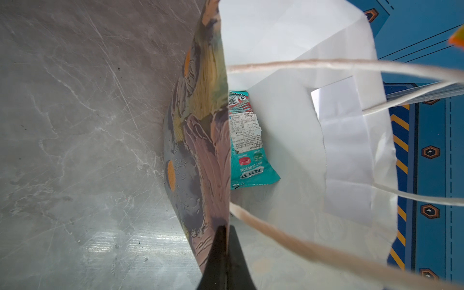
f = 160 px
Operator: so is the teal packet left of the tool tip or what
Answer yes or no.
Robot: no
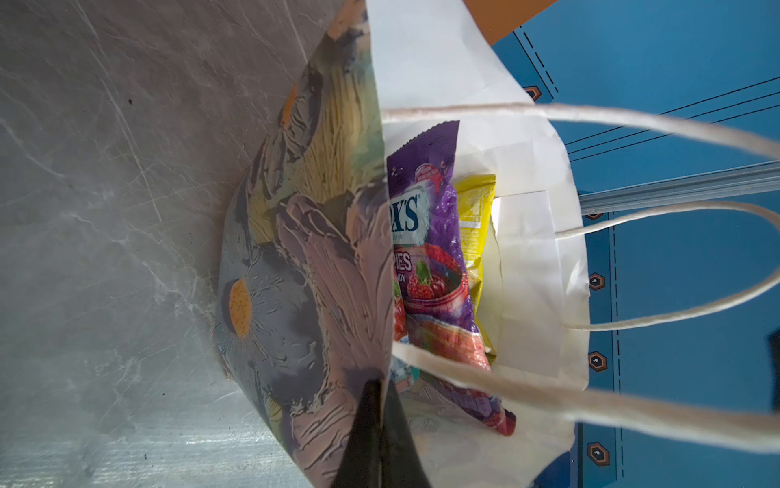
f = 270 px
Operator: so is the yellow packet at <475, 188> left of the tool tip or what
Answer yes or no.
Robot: no
